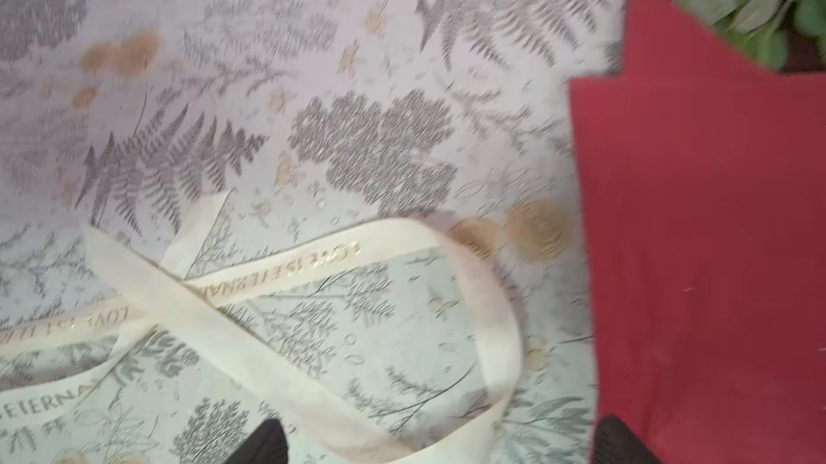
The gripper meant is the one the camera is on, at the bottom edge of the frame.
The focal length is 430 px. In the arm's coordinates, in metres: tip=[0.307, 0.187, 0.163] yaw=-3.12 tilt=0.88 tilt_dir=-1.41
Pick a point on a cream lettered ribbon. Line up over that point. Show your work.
Cream lettered ribbon: pixel (175, 302)
Going straight down, the gripper lands at: (482, 415)
Error right in the picture ≈ -0.202 m
Error up in the picture ≈ 0.064 m
Picture right, in the arm's axes = (cos(yaw), sin(yaw)) = (cos(-3.12), sin(-3.12)) = (-1.000, -0.022)
Picture up, in the arm's axes = (-sin(yaw), cos(yaw)) = (0.022, -1.000)
Move = error right * picture right + error up * picture up = -0.202 * (-1.000, -0.022) + 0.064 * (0.022, -1.000) = (0.203, -0.060) m
Goal = tip + move = (0.307, 0.187) + (0.203, -0.060) = (0.510, 0.127) m
Distance to move = sqrt(0.203^2 + (-0.060)^2) = 0.212 m
Already lined up (within 0.02 m)? 0.212 >= 0.02, so no
